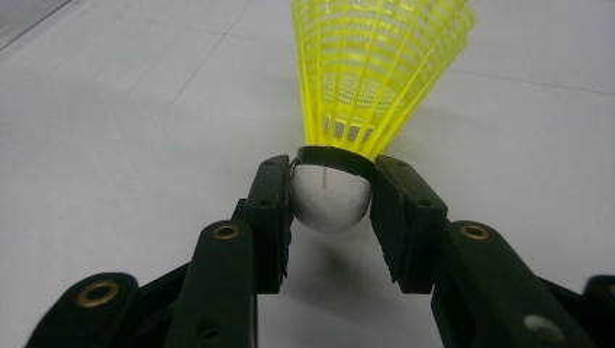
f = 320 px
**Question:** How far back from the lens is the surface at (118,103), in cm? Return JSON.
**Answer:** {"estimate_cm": 17.3}

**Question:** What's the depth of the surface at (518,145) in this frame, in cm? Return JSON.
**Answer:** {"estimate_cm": 15.2}

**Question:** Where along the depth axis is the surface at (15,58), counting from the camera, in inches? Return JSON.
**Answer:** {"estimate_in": 7.8}

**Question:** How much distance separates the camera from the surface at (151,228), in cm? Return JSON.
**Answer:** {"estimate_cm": 13.2}

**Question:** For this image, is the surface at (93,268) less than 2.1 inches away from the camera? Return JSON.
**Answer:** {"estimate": false}

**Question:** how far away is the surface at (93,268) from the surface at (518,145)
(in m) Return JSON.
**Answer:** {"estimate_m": 0.196}

